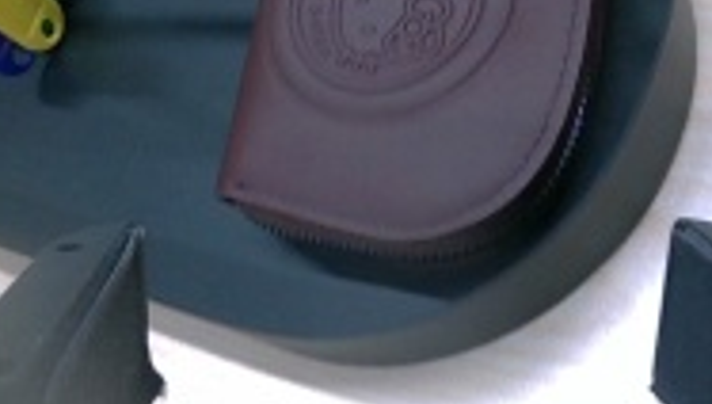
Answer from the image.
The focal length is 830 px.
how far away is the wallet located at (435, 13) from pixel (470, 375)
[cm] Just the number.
8.2

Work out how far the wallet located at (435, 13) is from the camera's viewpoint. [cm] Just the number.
18.7

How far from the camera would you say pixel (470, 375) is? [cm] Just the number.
18.6

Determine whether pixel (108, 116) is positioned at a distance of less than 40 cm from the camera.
Yes.

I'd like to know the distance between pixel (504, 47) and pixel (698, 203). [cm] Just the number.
5.3

